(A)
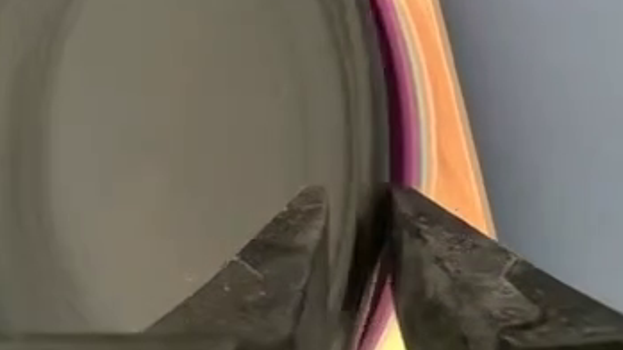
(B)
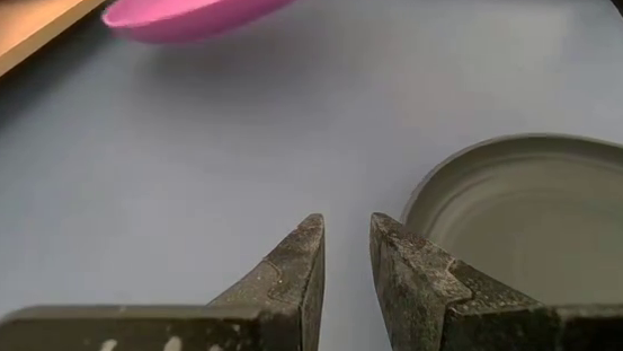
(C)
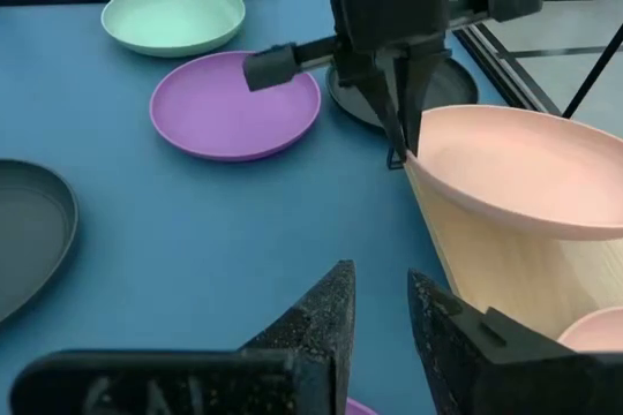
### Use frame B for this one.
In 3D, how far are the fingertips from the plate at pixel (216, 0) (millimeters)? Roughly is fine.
193 mm

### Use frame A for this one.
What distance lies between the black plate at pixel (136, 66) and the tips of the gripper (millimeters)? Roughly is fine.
104 mm

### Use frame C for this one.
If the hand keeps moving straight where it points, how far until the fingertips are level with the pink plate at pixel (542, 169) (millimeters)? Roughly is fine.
235 mm

